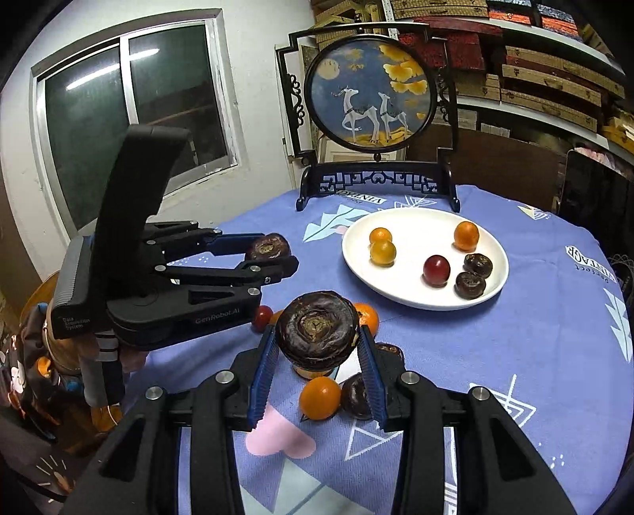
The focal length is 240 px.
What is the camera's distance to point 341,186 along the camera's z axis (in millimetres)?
595

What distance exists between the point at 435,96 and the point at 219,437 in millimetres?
621

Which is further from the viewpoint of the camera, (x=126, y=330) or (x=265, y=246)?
(x=265, y=246)

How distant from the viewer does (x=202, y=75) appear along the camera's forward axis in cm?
95.9

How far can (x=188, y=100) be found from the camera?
3.302ft

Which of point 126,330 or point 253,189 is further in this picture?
point 253,189

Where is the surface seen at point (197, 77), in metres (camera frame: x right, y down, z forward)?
(-0.704, -1.112, 0.950)

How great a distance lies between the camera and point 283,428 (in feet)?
0.61

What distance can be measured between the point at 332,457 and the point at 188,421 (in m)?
0.15

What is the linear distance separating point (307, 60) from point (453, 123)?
1366mm

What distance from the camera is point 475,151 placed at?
90.6cm

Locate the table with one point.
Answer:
(535,357)

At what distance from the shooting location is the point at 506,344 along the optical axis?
0.21 metres

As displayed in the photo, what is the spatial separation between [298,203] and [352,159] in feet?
3.33

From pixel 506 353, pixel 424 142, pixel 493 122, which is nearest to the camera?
pixel 506 353

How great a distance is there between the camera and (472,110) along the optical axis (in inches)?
32.79

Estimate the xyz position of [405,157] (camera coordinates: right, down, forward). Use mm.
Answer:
(465, -604, 1157)

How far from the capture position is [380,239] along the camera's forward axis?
340 millimetres
